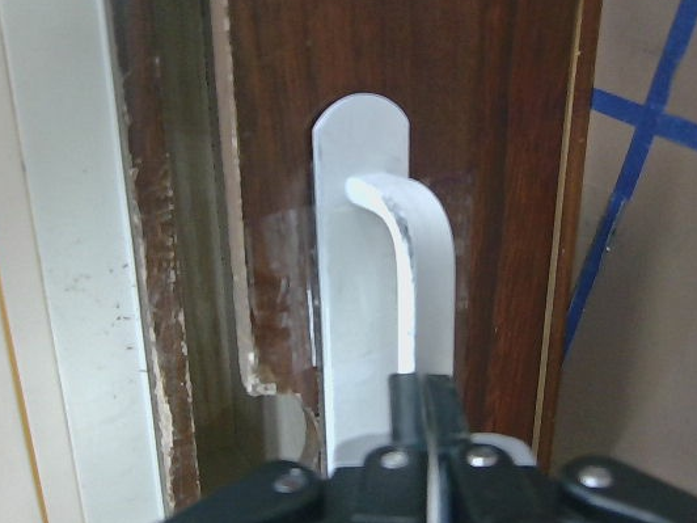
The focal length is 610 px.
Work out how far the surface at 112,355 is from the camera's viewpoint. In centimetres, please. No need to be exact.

Roughly 21 cm.

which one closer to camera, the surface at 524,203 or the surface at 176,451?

The surface at 176,451 is closer to the camera.

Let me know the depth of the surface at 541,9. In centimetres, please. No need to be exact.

Depth: 25 cm.

